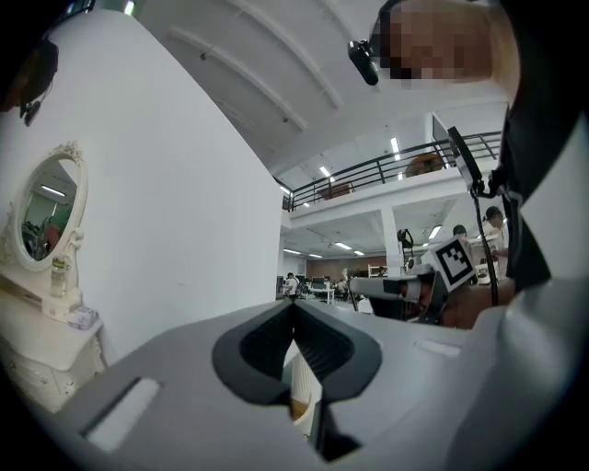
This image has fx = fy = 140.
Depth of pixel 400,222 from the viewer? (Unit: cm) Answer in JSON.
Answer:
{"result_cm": 297}
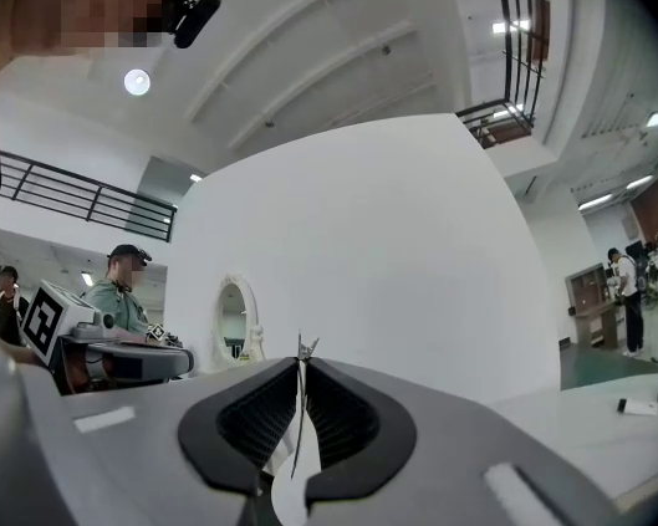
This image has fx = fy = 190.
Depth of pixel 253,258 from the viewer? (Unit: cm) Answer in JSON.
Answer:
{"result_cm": 129}
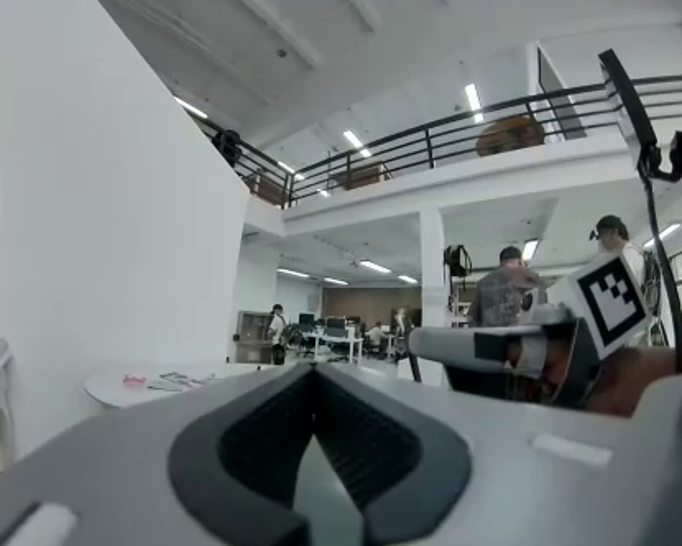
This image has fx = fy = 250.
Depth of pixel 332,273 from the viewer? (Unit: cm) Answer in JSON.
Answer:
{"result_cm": 660}
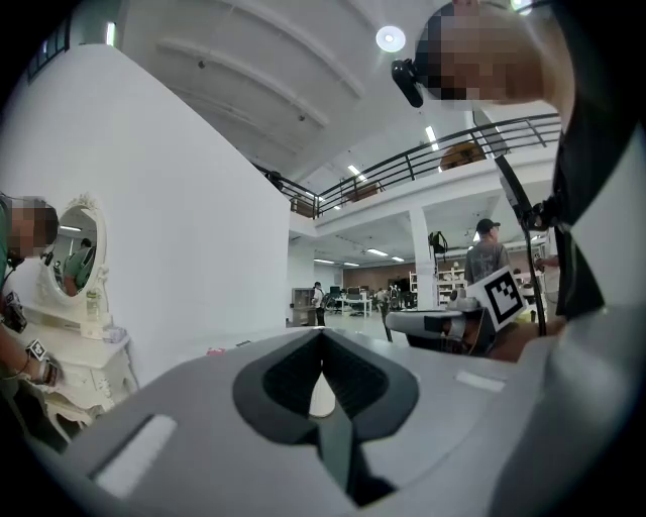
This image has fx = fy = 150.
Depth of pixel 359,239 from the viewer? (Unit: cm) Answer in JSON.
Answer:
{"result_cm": 474}
